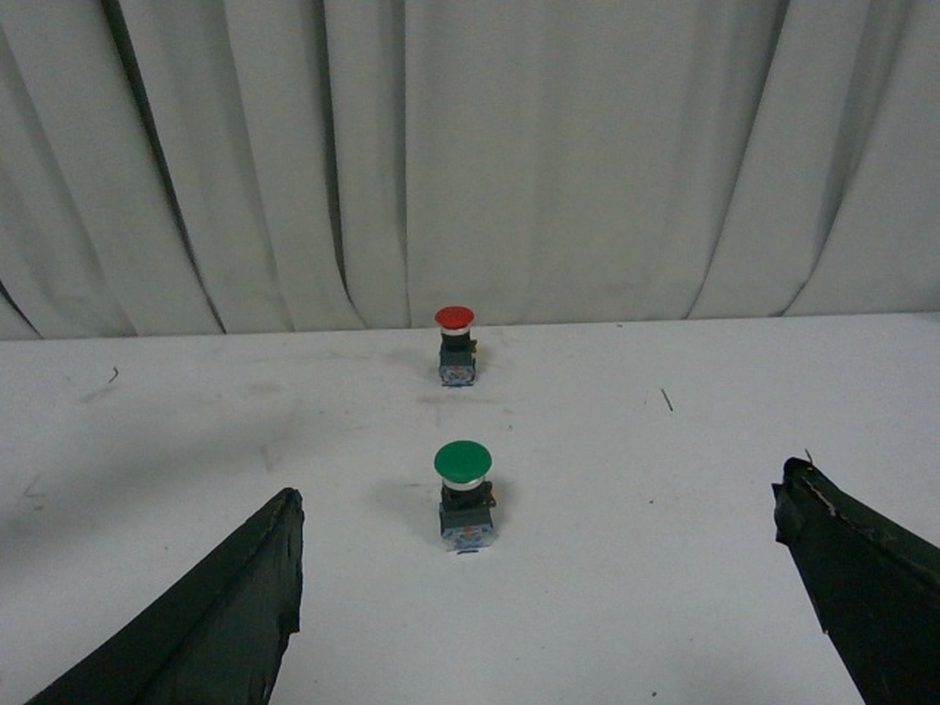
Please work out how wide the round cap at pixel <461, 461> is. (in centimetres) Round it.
The round cap at pixel <461, 461>: about 4 cm.
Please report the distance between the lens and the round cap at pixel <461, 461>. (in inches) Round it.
Roughly 15 in.
